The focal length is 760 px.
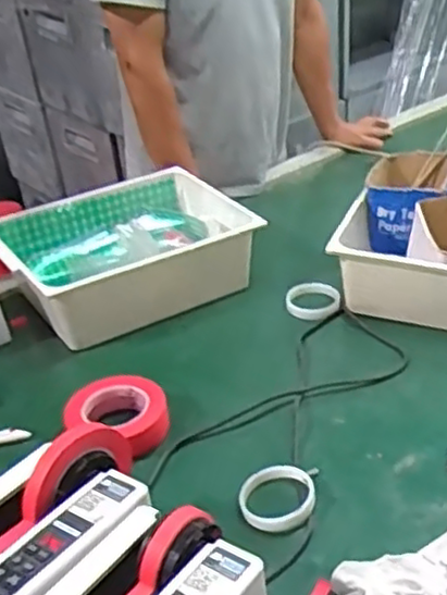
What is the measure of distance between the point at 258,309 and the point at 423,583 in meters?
0.58

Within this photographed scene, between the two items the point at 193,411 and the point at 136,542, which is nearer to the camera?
the point at 136,542

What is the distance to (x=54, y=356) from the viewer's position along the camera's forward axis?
45.08 inches

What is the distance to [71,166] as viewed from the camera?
2.38 m

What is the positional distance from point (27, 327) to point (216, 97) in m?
0.53

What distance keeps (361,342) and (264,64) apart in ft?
2.04

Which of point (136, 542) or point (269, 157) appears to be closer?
point (136, 542)

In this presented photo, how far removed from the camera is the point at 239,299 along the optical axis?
1.21 metres

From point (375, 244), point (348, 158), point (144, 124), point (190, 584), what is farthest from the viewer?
point (348, 158)

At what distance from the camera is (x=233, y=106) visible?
141.7cm

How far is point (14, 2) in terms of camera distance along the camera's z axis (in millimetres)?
2136

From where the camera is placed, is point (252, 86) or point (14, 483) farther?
point (252, 86)

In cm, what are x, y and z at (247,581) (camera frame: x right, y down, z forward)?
(1.8, 22.4, 57.9)

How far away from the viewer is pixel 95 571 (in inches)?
23.77

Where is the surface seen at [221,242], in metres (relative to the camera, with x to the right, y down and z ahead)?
(-0.002, -0.082, 1.175)

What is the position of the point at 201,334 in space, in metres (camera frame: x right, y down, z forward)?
(-0.032, 0.057, 1.146)

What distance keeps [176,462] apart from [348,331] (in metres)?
0.34

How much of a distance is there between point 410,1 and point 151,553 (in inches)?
72.54

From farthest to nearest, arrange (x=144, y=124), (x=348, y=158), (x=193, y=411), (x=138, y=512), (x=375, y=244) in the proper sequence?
(x=348, y=158) > (x=144, y=124) > (x=375, y=244) > (x=193, y=411) > (x=138, y=512)

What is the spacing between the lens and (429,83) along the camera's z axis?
6.858ft

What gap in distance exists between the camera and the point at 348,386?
99.0 cm

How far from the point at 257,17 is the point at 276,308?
54.8cm

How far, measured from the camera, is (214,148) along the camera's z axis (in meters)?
1.47
